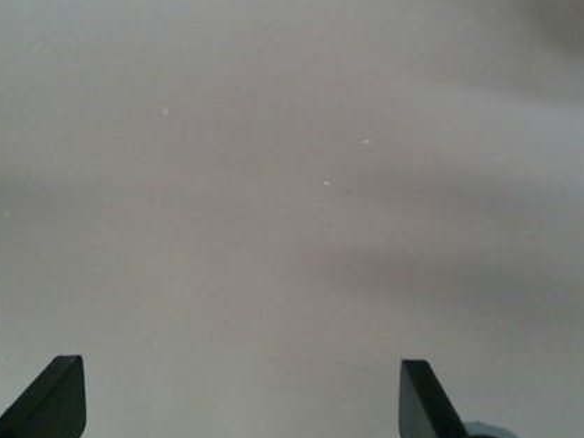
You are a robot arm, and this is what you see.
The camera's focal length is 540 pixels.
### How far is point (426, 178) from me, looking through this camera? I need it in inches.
20.4 in

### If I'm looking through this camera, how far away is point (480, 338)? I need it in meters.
0.572 m

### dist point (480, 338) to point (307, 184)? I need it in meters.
0.245 m

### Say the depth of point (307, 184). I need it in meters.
0.519 m

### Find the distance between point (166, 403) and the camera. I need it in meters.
0.599 m

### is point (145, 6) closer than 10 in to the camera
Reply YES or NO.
NO

